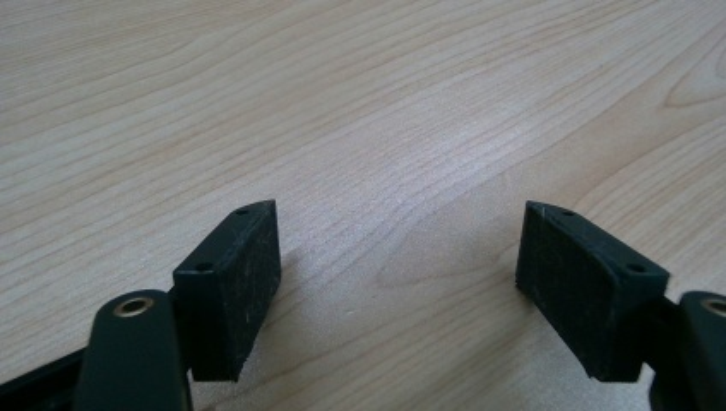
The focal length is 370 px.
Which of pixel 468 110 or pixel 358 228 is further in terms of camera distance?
pixel 468 110

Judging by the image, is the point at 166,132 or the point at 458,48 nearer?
the point at 166,132

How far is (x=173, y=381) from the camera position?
0.048 m

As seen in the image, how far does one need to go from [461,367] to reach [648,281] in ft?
0.162

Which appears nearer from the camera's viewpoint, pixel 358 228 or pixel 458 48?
pixel 358 228

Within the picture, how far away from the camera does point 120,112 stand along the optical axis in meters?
0.137

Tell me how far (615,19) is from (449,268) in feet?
0.478

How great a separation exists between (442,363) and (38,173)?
141mm

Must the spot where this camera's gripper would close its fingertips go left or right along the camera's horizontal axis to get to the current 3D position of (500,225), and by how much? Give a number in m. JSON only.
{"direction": "right", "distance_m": 0.033}

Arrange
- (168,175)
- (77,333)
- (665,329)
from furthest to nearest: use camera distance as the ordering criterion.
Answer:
1. (168,175)
2. (77,333)
3. (665,329)

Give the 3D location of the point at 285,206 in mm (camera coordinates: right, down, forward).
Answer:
(-25, 0, 118)

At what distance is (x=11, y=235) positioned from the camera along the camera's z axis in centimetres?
11.2

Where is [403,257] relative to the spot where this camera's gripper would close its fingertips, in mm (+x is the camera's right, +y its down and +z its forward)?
(2, 8, -5)

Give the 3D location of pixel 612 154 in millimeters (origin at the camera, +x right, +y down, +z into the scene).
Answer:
(86, -18, 127)

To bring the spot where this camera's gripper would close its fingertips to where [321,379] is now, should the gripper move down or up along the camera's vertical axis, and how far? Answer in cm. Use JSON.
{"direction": "down", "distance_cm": 3.6}

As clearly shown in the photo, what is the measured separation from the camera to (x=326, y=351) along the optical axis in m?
0.096

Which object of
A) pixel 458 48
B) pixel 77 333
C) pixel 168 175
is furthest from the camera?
pixel 458 48

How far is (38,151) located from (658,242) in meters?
0.204

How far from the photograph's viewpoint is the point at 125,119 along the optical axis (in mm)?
135

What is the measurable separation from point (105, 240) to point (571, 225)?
0.126 m

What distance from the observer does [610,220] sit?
115 mm

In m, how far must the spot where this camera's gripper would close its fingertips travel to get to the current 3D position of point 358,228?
0.011

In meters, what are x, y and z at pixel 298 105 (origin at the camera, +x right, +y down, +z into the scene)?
(-0.024, -0.038, 0.139)

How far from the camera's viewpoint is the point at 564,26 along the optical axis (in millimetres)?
162

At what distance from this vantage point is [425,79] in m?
0.146

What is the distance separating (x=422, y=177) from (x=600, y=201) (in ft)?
0.188

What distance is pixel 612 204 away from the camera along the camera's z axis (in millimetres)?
118
